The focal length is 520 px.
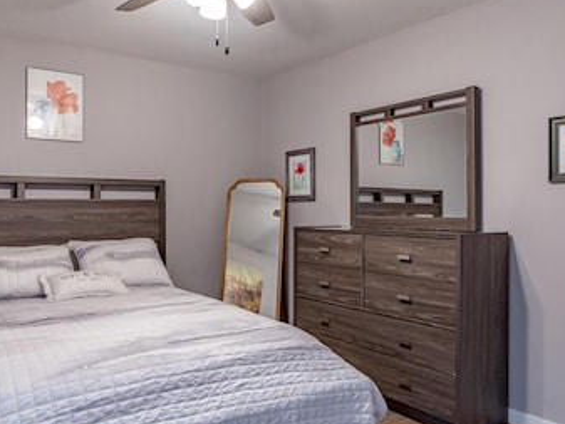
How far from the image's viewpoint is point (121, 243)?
3.62 meters

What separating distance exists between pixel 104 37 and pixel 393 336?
2.81 meters

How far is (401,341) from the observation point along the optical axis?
3131 mm

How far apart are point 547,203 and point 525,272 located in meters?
0.40

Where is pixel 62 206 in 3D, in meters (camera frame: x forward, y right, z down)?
(3.62, -1.61, -0.04)

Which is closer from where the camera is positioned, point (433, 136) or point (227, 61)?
point (433, 136)

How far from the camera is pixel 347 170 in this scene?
405cm

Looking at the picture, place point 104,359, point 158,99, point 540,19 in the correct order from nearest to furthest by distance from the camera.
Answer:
point 104,359
point 540,19
point 158,99

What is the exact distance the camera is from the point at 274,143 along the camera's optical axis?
475 centimetres

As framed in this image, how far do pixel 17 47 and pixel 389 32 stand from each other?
2.65 m

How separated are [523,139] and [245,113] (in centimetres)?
251

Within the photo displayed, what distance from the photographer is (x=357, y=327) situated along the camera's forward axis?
341 cm

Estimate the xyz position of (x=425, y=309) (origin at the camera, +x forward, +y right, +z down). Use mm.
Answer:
(2985, 784, 543)

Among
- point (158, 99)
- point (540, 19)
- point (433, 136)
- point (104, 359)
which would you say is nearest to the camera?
point (104, 359)

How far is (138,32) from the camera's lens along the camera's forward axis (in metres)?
3.49

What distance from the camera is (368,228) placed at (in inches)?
135

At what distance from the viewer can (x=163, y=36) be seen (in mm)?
3567

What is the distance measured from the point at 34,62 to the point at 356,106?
7.91 feet

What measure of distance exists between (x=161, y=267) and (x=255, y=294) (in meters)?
1.01

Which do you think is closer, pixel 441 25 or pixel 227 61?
pixel 441 25

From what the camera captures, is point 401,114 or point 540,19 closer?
point 540,19

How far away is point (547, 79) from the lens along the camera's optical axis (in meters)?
2.89

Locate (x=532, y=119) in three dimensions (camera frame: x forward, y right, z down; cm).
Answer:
(297, 136, -51)
